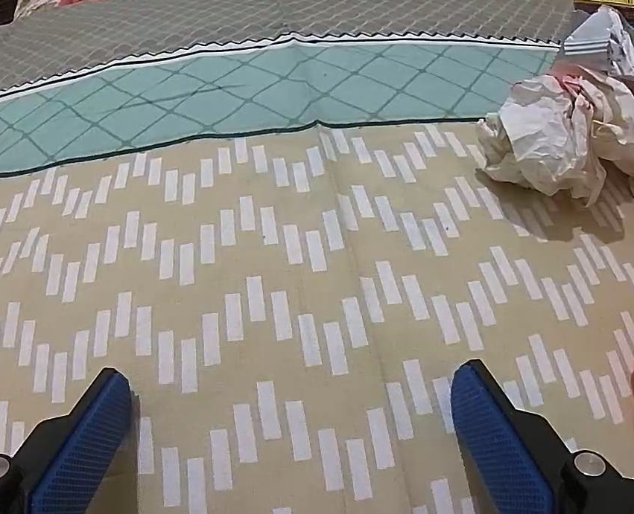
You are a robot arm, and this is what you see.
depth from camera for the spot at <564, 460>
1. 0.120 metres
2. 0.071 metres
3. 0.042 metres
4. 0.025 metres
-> 2.
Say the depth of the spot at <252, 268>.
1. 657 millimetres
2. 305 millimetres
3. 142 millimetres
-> 3.
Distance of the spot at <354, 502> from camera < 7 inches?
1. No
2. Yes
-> 2.
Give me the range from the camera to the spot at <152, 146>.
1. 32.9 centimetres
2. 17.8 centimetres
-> 2.
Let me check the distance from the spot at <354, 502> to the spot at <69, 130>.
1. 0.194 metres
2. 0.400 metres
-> 1.
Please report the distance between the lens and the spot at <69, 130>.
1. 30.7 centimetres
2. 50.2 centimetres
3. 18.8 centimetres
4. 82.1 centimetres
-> 3.
